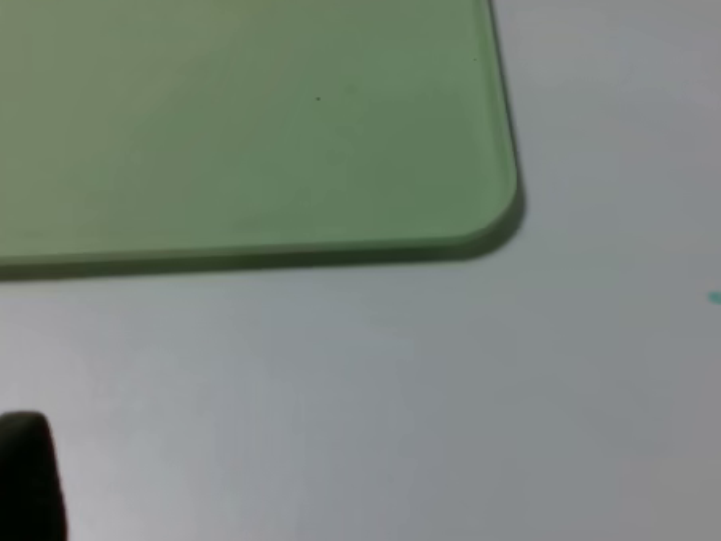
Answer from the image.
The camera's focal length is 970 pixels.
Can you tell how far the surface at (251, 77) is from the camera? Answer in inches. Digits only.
17.1
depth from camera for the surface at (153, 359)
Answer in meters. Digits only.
0.371
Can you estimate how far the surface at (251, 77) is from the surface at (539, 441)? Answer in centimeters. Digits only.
20.5
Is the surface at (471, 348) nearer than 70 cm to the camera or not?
yes
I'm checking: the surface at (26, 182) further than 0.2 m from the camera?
yes
